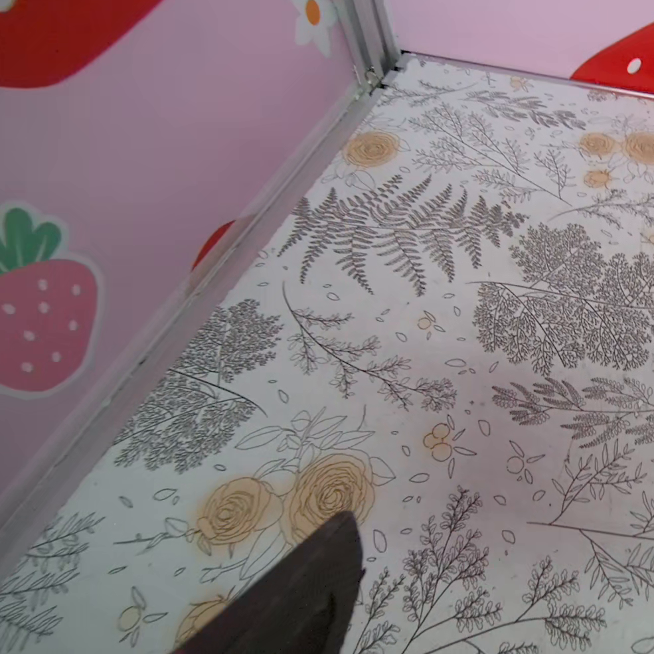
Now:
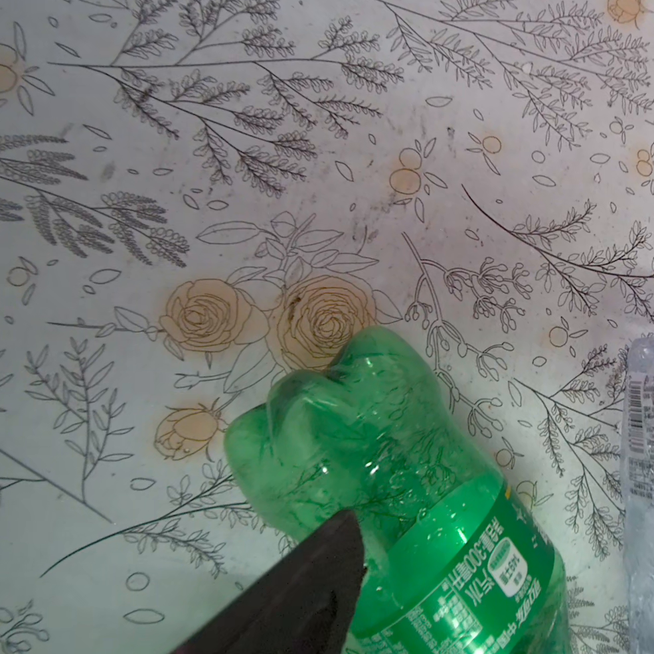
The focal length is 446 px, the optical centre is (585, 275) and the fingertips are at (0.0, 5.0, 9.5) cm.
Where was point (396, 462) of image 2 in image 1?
out of view
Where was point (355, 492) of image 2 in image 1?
out of view
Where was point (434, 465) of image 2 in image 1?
out of view
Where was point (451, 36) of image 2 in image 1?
[646, 552]
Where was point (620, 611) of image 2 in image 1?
out of view
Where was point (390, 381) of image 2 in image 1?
out of view
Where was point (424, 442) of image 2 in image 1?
out of view
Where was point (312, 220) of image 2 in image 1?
out of view
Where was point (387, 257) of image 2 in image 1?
out of view
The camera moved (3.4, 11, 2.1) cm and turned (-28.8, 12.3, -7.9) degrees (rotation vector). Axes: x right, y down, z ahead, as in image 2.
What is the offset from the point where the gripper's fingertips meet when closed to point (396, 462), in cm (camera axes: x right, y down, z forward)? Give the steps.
Same point in image 1: out of view, so can't triangulate
Depth by eye ≈ 13.7 cm
Right of the camera ≈ -5.8 cm
Down from the camera ≈ 5.3 cm
Offset = (right, down, depth) - fingertips = (-5.8, 5.3, 13.7) - (0.0, 5.0, 9.5) = (-5.8, 0.3, 4.2) cm
Is that point where the fingertips would close? no
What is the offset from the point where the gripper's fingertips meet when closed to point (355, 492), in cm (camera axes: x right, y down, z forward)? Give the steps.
Same point in image 1: out of view, so can't triangulate
Depth by eye ≈ 13.2 cm
Right of the camera ≈ -6.8 cm
Down from the camera ≈ 6.0 cm
Offset = (right, down, depth) - fingertips = (-6.8, 6.0, 13.2) - (0.0, 5.0, 9.5) = (-6.8, 1.0, 3.7) cm
Is that point where the fingertips would close? no
